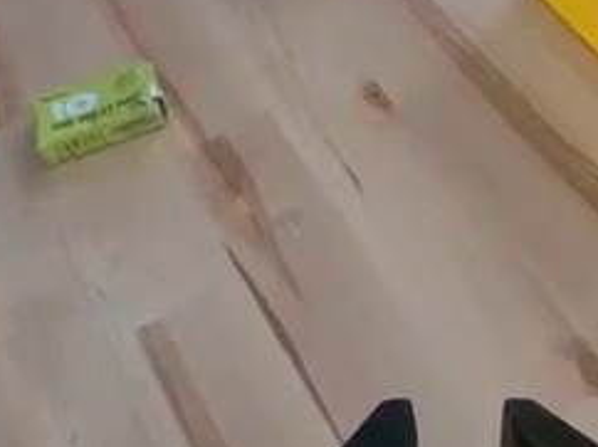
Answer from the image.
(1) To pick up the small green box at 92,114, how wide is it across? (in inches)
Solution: 1.1 in
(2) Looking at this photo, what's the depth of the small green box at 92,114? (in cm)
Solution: 32.7 cm
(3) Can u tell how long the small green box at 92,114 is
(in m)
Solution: 0.053 m
